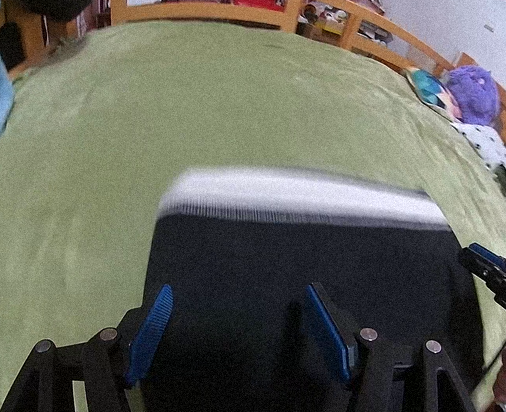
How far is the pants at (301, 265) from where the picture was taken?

15.7 cm

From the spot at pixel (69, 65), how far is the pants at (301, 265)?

73.8 cm

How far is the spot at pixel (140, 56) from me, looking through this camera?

46.9 cm

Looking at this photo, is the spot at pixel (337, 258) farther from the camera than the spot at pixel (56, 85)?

no

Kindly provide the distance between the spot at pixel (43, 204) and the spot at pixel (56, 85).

38.0 cm

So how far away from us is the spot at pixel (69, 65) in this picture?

43.4 cm

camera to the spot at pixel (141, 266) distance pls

19.0 cm

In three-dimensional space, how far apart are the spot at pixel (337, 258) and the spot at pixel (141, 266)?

16.1 cm

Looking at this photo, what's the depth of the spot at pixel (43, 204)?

20.0 cm

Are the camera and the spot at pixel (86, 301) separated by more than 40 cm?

no

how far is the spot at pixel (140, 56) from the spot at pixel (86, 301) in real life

56.6 cm

